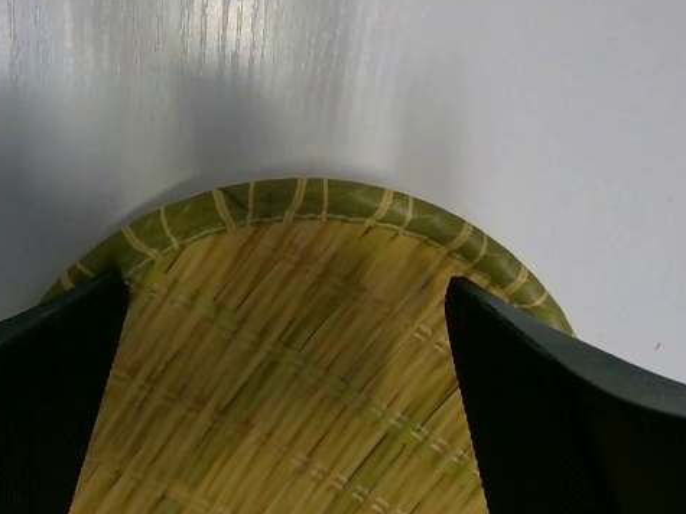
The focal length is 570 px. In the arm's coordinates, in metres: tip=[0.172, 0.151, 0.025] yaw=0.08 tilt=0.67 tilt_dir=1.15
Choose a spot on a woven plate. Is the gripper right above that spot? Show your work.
Woven plate: at (282, 419)
Going straight down, the gripper lands at: (275, 277)
Gap right in the image ≈ 0.002 m
Gap up in the image ≈ -0.048 m
Image right, in the arm's axes = (cos(yaw), sin(yaw)) = (cos(0.08), sin(0.08)) = (0.997, 0.080)
Image up, in the arm's axes = (-sin(yaw), cos(yaw)) = (-0.080, 0.997)
Move = gap right × image right + gap up × image up = 0.002 × (0.997, 0.080) + (-0.048) × (-0.080, 0.997) = (0.006, -0.048) m
Goal = tip + move = (0.172, 0.151) + (0.006, -0.048) = (0.178, 0.103) m
Distance to move = √(0.006² + (-0.048)²) = 0.048 m
Lined up (within 0.02 m)? 0.048 ≥ 0.02, so no
